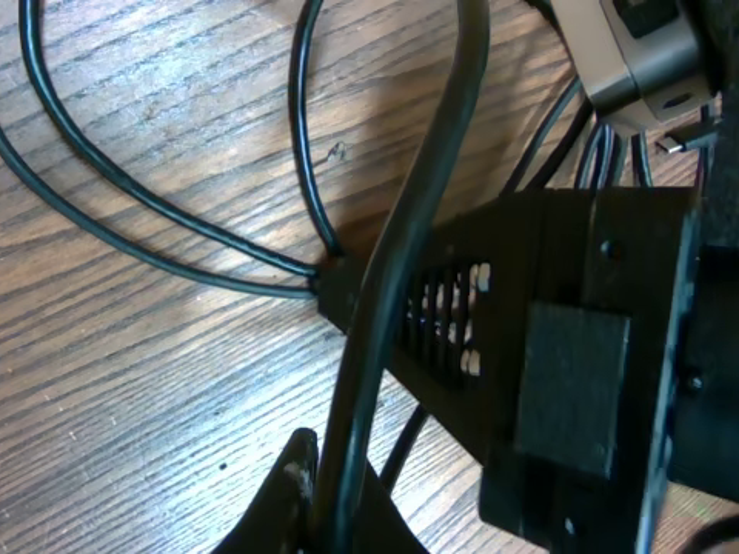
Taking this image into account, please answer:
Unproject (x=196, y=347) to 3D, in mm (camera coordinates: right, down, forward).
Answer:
(-59, 24, 165)

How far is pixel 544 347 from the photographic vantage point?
86 mm

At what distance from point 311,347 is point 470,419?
0.251ft

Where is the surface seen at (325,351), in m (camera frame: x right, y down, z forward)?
(-0.017, 0.028, 0.186)

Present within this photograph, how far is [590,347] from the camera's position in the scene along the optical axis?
3.23 inches

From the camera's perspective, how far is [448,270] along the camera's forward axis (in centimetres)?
13.1

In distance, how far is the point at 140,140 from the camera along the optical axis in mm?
146

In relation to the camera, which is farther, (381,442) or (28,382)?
(381,442)

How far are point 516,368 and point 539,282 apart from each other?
0.062 ft

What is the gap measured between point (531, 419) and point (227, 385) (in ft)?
0.379

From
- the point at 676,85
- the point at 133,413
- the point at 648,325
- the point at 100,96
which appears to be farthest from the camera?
the point at 133,413

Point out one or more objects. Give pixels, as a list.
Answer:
- cables (434,154)

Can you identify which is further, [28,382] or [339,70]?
[339,70]

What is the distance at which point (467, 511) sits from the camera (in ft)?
0.764

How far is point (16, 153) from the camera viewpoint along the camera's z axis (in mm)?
132

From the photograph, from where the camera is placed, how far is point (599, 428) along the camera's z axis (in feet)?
0.266

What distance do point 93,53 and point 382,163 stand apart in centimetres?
9.8

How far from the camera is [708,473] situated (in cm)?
9.5
